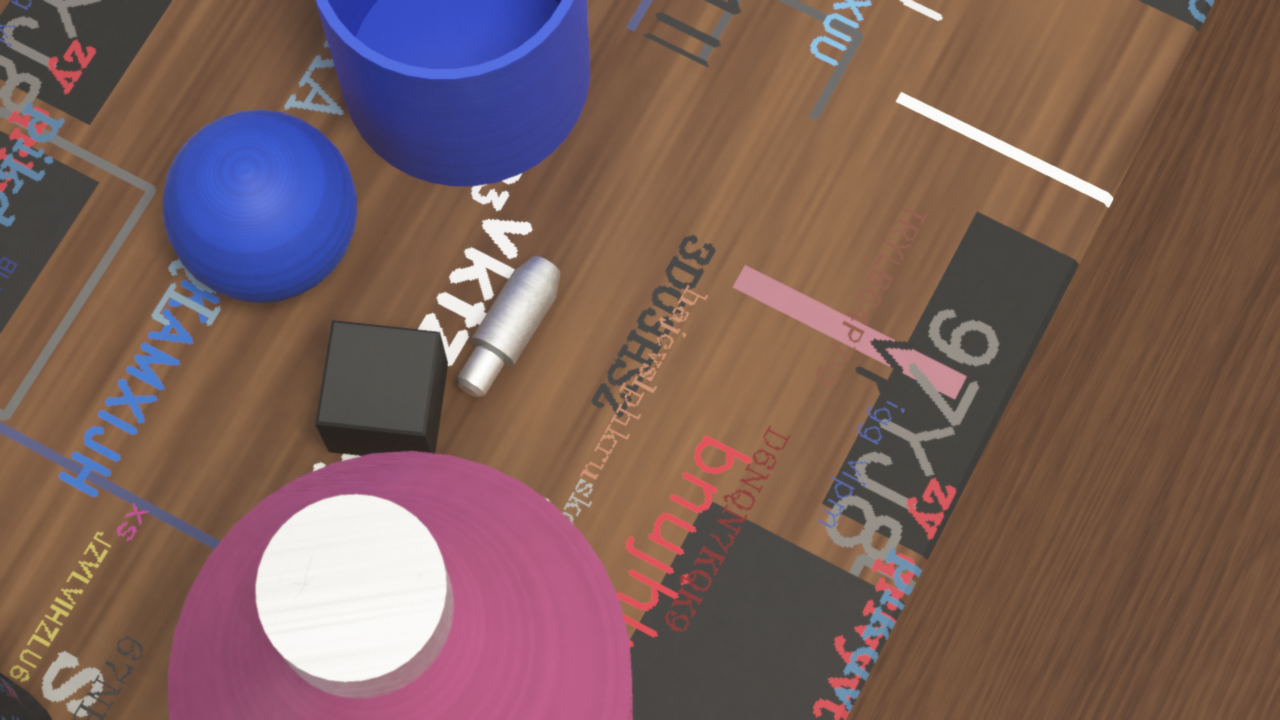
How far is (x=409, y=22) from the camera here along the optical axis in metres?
0.74

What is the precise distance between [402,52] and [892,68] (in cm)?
15.4

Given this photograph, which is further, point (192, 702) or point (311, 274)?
point (311, 274)

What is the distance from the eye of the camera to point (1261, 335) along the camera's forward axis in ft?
5.10

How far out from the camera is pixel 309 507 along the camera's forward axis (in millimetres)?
375

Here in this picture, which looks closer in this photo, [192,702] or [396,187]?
[192,702]

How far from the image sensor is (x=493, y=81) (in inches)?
25.92

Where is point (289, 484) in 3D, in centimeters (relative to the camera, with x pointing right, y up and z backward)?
(-6.8, -2.4, -45.6)

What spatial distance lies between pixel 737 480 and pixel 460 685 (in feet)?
1.01

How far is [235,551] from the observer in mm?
439

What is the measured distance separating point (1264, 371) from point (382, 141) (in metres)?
0.97

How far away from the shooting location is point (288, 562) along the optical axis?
37.2 cm

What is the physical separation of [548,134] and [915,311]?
124mm

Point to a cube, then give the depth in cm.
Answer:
[381, 389], 67.3 cm

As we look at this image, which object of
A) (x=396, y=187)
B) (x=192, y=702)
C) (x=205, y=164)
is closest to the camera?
(x=192, y=702)

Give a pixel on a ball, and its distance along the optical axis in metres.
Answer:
(259, 206), 0.666 metres

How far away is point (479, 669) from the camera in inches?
15.75

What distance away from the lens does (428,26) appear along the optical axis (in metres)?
0.74

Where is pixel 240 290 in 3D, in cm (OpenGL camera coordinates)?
(-11.6, 2.0, -68.1)
